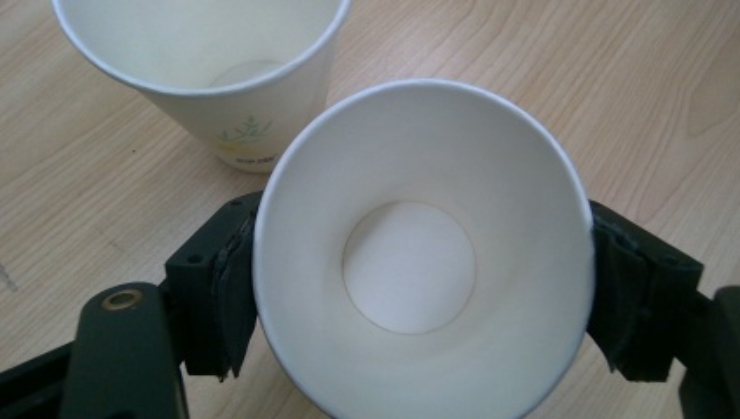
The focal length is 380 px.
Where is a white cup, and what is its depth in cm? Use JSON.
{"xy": [423, 266], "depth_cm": 13.9}
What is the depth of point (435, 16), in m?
0.192
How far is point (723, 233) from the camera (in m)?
0.175
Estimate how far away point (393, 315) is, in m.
0.135
